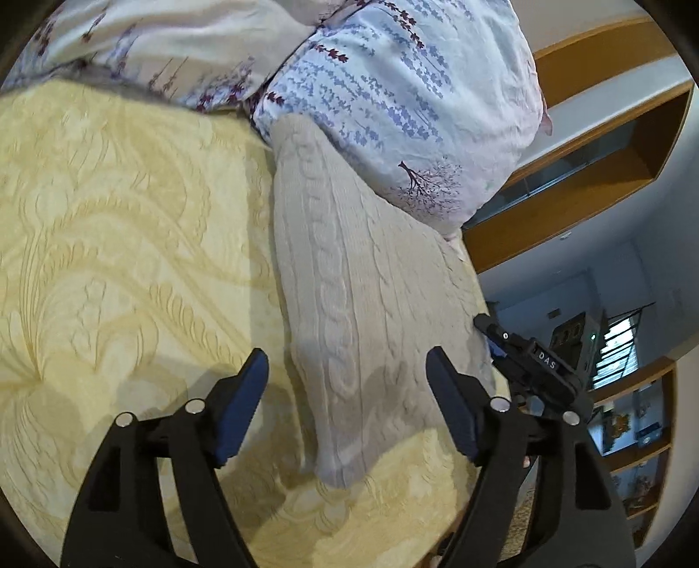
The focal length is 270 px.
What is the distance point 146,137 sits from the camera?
119mm

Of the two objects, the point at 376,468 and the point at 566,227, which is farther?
the point at 566,227

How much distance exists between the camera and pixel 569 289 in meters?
2.812

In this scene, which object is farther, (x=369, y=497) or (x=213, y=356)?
(x=369, y=497)

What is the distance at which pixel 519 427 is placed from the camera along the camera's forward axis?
60 millimetres

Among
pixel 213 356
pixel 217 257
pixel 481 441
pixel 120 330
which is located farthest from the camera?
pixel 217 257

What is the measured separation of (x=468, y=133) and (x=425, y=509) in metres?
0.400

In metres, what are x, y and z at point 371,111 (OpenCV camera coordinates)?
(0.022, -0.162, 0.212)

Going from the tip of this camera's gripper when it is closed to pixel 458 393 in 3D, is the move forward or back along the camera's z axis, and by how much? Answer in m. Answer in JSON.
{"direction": "back", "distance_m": 0.049}

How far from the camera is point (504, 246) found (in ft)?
4.910

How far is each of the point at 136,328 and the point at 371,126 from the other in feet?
0.803

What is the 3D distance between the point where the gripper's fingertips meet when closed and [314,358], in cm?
1.7

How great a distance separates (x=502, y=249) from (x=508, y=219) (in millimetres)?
209

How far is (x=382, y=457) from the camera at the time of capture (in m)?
0.163

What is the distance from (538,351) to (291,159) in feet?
0.956

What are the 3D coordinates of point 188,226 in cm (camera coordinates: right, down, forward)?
(-9.1, -3.4, 13.2)

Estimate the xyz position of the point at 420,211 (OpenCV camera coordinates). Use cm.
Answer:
(9.6, -9.9, 34.2)

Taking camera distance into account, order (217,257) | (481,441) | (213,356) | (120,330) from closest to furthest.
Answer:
(481,441) → (120,330) → (213,356) → (217,257)

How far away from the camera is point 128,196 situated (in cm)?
10.5

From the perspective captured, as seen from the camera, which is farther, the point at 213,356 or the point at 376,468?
the point at 376,468

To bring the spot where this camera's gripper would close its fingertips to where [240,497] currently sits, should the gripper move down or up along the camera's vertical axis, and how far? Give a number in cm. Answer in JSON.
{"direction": "down", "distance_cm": 6.9}

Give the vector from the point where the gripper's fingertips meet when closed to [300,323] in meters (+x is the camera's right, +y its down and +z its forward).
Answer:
(-0.025, -0.014, 0.010)

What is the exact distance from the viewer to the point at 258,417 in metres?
0.121

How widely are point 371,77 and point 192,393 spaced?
0.893ft

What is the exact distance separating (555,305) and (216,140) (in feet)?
13.704

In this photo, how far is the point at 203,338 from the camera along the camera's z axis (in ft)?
0.384

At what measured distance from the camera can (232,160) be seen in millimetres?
173
